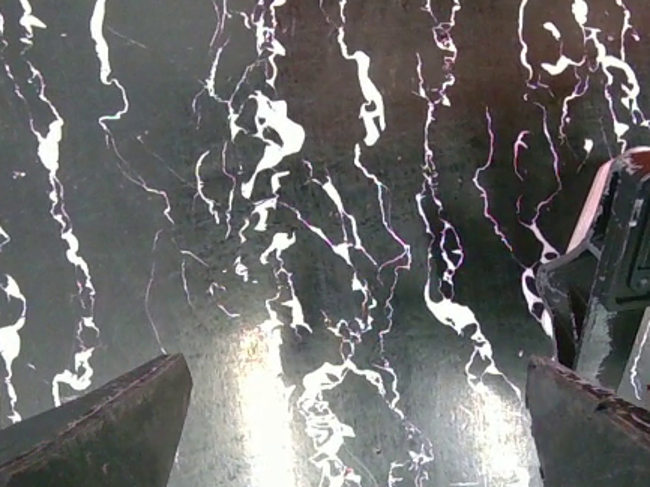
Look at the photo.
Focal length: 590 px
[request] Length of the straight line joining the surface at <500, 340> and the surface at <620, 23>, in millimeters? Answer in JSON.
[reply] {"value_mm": 192}
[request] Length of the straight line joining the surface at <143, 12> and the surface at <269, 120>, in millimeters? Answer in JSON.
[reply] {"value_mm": 92}
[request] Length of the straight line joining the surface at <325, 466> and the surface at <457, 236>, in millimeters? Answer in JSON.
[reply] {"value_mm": 147}
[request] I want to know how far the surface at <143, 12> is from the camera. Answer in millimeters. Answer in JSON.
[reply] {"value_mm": 341}
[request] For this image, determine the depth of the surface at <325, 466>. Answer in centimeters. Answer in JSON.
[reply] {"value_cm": 31.4}
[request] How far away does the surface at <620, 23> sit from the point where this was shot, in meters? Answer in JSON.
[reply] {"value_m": 0.331}
